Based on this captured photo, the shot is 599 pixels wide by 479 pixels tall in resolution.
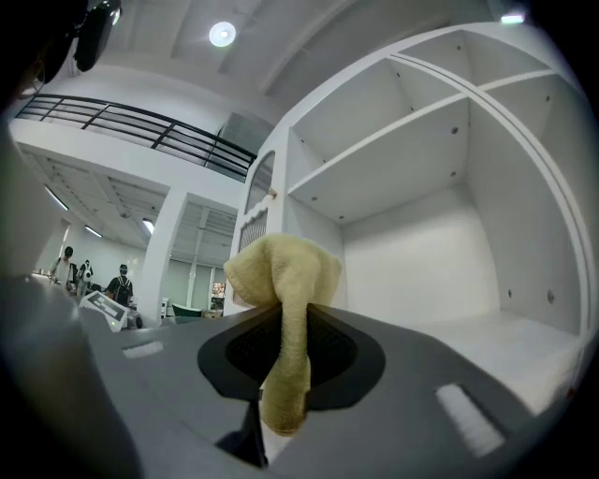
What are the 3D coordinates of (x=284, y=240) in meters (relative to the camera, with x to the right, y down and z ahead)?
(-0.012, 0.003, 0.111)

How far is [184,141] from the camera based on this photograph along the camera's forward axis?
5.381 ft

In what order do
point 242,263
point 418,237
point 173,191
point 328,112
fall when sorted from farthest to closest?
point 173,191 > point 328,112 > point 418,237 > point 242,263

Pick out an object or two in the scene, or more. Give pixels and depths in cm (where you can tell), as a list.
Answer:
- cloth [284,282]: 10.0 cm
- bare shelf [496,340]

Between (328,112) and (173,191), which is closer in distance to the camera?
(328,112)

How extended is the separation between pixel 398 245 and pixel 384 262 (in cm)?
5.9

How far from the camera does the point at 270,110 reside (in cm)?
235.1

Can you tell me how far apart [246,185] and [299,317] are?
0.58 m

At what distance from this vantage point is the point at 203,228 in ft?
8.24

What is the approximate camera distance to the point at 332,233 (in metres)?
0.42

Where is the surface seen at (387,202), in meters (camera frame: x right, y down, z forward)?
(0.234, -0.091, 0.337)

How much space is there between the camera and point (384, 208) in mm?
363

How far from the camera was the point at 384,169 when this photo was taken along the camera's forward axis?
0.24 m

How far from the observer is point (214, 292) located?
5173mm

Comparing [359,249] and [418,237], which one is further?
[359,249]

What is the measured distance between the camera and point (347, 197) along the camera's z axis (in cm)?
32.9

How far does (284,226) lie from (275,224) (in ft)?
0.07

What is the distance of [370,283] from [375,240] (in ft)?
0.41
